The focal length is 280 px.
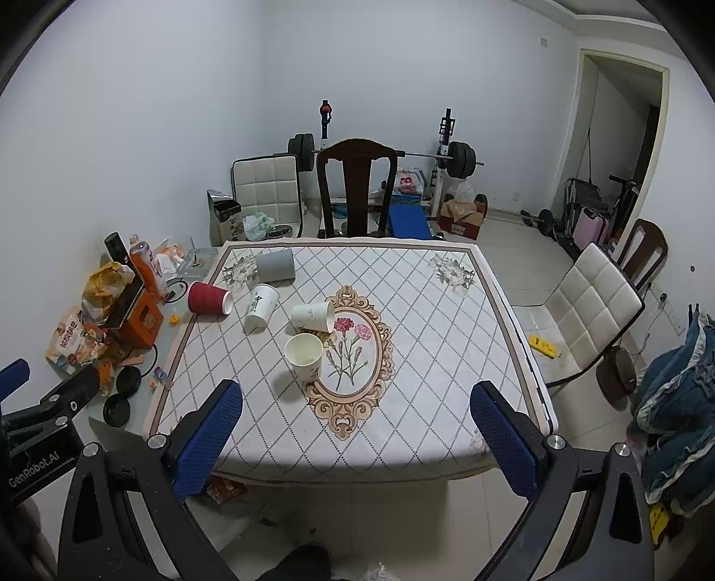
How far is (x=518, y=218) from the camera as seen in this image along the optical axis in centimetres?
267.6

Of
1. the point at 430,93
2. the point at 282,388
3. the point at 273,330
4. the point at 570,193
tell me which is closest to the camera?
the point at 282,388

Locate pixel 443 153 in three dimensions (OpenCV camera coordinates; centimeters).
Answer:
(73.5, -126.6, 200.1)

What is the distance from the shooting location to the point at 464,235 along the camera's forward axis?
7.594 feet

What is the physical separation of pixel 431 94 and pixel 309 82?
3.389 ft

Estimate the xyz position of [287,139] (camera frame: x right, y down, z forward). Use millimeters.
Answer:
(-602, -1444, 2072)

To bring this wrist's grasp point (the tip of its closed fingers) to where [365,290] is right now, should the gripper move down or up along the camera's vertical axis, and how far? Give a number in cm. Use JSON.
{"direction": "up", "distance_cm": 7.2}

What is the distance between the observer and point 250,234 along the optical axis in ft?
4.537

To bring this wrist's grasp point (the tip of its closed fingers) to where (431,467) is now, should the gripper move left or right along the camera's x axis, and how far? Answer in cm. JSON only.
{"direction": "right", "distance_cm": 14.4}

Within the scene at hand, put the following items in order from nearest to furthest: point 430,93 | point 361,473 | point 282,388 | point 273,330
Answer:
point 361,473 → point 282,388 → point 273,330 → point 430,93

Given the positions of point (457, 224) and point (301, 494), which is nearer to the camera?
point (301, 494)

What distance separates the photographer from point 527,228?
2.594 m

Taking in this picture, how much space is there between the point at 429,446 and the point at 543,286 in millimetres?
2040

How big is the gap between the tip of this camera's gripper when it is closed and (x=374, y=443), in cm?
40.7

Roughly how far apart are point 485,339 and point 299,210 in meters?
1.305

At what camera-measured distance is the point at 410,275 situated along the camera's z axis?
2.620 ft

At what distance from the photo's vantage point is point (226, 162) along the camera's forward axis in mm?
1323

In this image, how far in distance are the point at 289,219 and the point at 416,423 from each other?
4.633ft

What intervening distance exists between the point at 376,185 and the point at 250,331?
2.174m

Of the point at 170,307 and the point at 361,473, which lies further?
the point at 170,307

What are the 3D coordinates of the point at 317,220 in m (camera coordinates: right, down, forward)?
(-0.345, -0.752, 2.422)

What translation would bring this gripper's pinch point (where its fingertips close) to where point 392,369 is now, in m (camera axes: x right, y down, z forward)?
(0.078, 0.106, 0.453)

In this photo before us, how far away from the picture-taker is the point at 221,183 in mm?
1296

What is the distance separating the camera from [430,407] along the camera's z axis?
0.517 meters

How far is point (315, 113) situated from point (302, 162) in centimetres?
50.5

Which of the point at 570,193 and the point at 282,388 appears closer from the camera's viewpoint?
the point at 282,388

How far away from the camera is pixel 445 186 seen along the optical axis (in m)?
2.253
